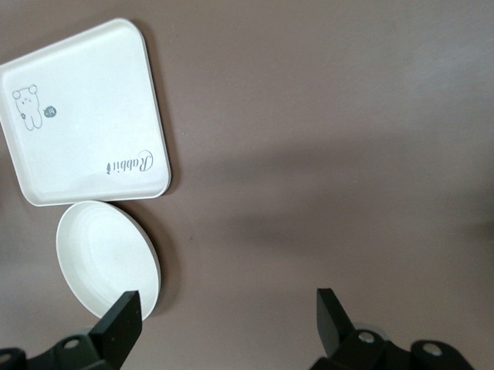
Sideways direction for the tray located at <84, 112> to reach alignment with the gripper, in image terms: right.
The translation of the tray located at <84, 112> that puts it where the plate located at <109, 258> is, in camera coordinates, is 0.6 centimeters to the right, 21.6 centimeters down and 6.1 centimeters forward.
